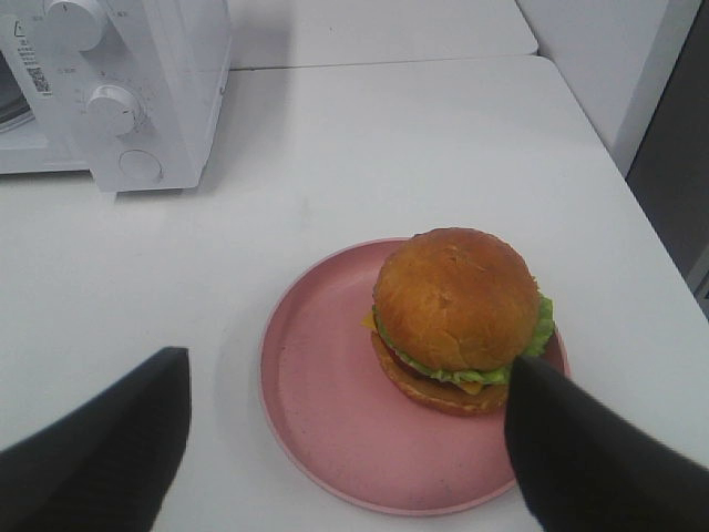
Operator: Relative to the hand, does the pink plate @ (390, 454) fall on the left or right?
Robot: Should be right.
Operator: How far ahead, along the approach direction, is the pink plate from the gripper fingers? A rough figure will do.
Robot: Roughly 17cm ahead of the tips.
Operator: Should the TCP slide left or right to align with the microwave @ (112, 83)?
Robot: Going by the photo, left.
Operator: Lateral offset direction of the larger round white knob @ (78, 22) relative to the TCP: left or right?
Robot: Left, I think.
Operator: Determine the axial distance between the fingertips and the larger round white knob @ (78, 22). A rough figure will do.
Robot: About 32cm along the axis.
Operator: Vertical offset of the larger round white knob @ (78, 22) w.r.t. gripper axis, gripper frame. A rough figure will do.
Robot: 8cm up in the wrist view.
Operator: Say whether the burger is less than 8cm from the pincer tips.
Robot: no
